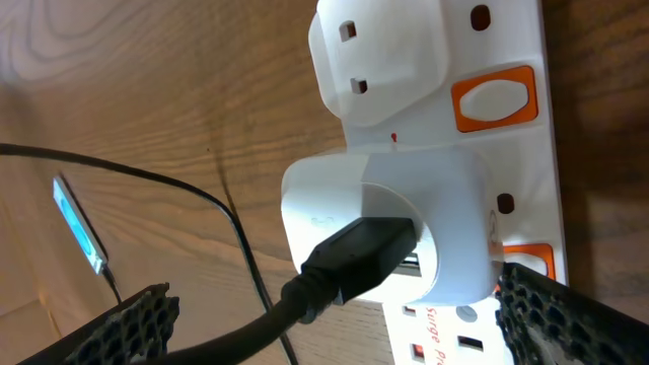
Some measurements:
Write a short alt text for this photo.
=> Black cable plugged into a white adapter
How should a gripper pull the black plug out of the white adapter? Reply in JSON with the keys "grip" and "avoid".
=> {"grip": "hold the plug's hard body and pull straight out", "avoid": "tugging on the cable"}
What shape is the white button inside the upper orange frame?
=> Oval
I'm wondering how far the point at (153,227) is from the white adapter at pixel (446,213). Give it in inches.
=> 12.5 in
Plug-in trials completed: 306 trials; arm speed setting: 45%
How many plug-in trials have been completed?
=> 306 trials
